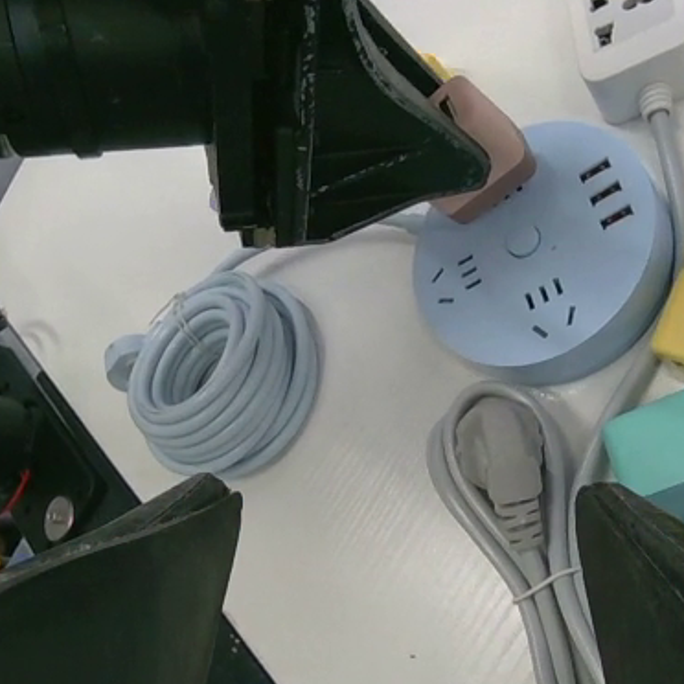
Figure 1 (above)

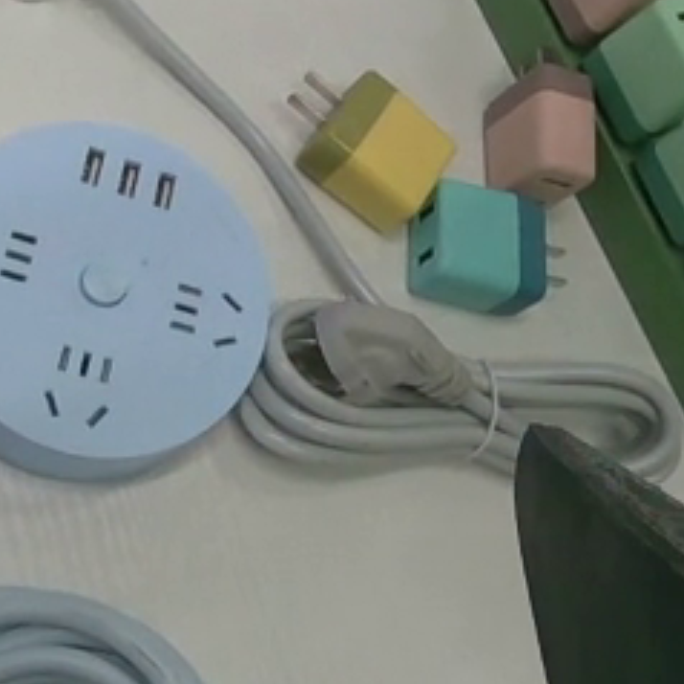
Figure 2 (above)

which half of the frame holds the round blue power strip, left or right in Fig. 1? right
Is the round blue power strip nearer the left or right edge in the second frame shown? left
